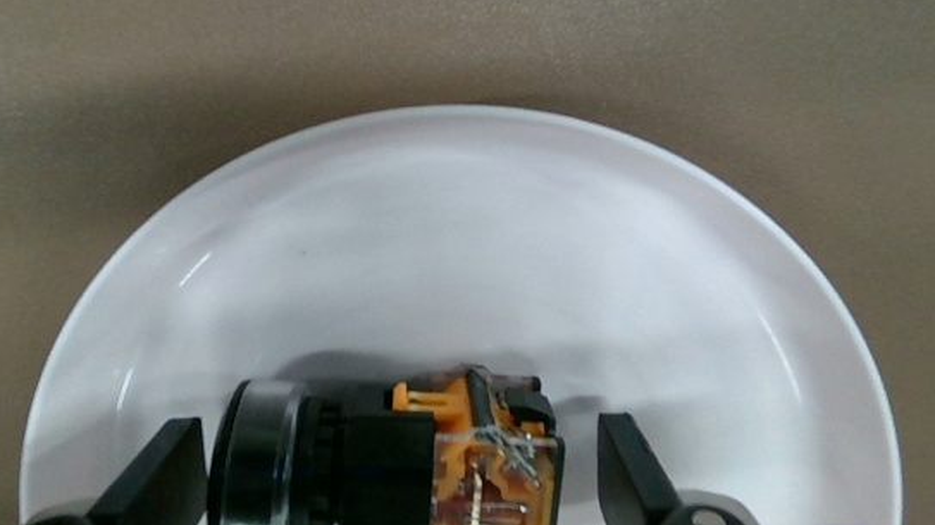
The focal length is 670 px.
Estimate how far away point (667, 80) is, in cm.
14.2
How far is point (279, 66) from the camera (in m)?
0.141
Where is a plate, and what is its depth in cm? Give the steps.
Location: (393, 243)
Edges: (89, 288), (885, 399)
Size in the image = sqrt((885 - 89)^2 + (399 - 288)^2) = 804 px
True size ≈ 16.2 cm
Distance = focal length * true size / size in the image = 670 * 16.2 / 804 = 13.5 cm
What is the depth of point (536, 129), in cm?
13.4
